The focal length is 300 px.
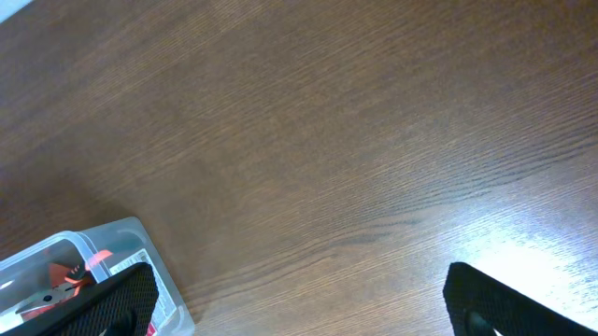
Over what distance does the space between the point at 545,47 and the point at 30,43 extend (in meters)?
0.567

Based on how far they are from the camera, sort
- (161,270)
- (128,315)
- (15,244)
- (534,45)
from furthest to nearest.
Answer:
1. (15,244)
2. (161,270)
3. (534,45)
4. (128,315)

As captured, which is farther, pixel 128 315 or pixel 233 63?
pixel 233 63

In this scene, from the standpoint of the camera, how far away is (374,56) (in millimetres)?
311

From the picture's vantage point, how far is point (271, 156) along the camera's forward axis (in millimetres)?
338

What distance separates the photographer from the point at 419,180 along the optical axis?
31.8 centimetres

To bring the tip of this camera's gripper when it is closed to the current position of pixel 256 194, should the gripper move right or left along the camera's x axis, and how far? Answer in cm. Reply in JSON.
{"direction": "left", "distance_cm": 4.5}

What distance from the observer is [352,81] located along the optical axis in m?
0.317

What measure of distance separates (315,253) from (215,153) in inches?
6.32

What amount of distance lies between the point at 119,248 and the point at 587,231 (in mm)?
474

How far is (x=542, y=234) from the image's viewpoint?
1.008ft

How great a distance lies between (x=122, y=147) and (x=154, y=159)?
0.043 m

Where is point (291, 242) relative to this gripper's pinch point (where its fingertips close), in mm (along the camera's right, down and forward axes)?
(-6, 51, 250)

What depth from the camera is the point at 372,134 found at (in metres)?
0.320

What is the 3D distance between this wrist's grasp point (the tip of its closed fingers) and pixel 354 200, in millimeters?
244

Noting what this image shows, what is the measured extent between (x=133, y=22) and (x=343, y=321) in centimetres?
41.9

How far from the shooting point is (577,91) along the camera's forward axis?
28.9 cm

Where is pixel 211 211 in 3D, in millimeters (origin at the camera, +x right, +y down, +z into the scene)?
(-99, 52, 355)

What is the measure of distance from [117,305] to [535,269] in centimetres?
38.4

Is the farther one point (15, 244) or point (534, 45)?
point (15, 244)

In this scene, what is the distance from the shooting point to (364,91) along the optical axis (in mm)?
316

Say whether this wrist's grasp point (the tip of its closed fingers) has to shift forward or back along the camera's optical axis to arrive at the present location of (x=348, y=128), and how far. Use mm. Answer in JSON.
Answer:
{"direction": "forward", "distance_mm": 228}

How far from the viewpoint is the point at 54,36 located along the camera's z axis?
1.176 feet

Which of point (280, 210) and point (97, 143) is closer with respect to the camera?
point (280, 210)

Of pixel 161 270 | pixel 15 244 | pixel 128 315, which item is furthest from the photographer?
pixel 15 244

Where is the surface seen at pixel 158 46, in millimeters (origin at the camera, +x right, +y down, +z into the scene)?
(-157, -137, 342)

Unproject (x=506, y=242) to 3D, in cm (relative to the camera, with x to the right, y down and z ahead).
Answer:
(21.9, 7.9, 31.3)
